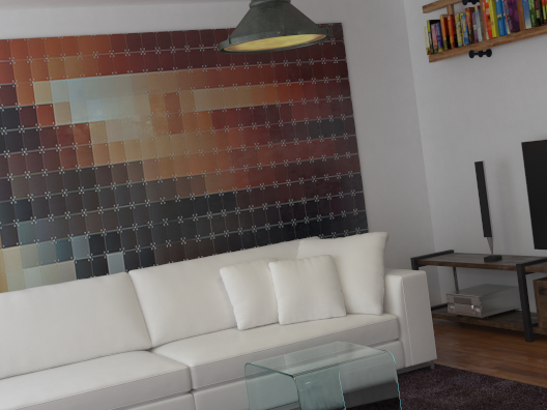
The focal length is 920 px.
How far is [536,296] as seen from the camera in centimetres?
580

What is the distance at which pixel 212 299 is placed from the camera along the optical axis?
17.7 ft

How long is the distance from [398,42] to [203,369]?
11.2 feet

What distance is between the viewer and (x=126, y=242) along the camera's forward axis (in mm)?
6052

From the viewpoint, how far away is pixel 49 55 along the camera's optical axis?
583 cm

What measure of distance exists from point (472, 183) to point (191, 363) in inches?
114

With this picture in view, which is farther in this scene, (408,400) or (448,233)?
(448,233)

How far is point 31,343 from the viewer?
16.1 ft

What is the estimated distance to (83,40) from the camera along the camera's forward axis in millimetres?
5937

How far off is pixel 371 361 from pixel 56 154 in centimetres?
255

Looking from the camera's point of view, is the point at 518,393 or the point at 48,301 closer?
the point at 518,393

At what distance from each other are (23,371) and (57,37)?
218 centimetres

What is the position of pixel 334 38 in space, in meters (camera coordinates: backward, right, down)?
(-6.81, 0.45, -1.24)

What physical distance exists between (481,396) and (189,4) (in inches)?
129

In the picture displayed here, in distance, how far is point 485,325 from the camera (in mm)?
6268

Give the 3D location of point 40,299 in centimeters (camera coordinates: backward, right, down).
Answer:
(-506, -127, 52)

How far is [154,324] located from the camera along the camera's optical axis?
5220 millimetres

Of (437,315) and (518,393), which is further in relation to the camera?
(437,315)

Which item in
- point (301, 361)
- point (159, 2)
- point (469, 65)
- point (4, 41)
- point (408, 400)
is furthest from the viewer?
point (469, 65)

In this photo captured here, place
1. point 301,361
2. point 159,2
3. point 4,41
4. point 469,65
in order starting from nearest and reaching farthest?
point 301,361
point 4,41
point 159,2
point 469,65

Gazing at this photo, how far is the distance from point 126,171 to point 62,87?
2.23ft

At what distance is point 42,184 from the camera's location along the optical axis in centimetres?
580

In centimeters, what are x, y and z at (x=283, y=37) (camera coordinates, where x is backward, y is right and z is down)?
(-448, 5, -82)
